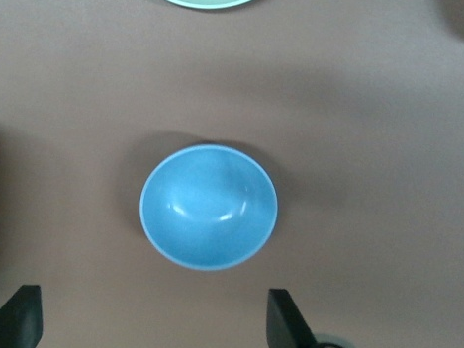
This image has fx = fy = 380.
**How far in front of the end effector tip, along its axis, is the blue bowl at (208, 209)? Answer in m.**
Around 0.258 m to go.

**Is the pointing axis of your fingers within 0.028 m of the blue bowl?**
No.

